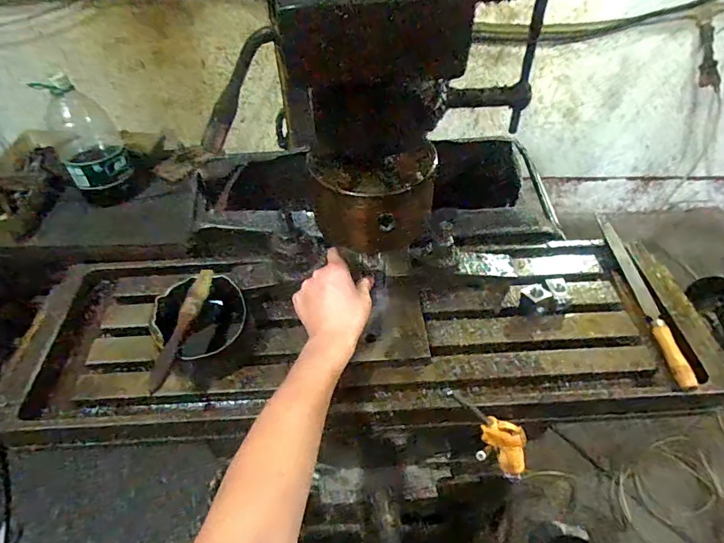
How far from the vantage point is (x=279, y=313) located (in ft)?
1.818

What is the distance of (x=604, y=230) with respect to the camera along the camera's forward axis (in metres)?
0.640

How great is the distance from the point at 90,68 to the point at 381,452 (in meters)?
1.609

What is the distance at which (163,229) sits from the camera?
145.7cm

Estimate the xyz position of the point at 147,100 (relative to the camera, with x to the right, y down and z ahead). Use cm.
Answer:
(-77.8, -62.1, 160.5)

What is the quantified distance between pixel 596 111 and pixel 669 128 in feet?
0.971

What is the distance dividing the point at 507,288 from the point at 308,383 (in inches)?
12.25

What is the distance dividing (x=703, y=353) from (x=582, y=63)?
1.337 m

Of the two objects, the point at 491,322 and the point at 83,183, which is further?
the point at 83,183

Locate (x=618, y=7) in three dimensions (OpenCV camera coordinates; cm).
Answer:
(80.9, -83.3, 139.5)

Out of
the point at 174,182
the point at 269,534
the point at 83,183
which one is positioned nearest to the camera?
the point at 269,534

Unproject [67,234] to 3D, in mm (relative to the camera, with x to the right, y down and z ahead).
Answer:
(-885, -111, 1332)

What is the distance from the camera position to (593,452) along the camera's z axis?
49.40 inches

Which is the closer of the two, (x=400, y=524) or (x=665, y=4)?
(x=400, y=524)

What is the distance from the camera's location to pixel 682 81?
60.19 inches

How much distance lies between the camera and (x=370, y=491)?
1.907 feet

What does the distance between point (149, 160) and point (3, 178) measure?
1.305 feet

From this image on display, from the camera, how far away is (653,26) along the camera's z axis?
140.3cm

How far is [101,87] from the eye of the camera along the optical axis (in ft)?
5.148

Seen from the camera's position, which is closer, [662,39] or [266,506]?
[266,506]

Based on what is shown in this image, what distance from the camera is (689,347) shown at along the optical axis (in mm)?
513

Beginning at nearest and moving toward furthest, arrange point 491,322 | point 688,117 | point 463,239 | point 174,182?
point 491,322 → point 463,239 → point 174,182 → point 688,117

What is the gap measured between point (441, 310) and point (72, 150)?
1232mm
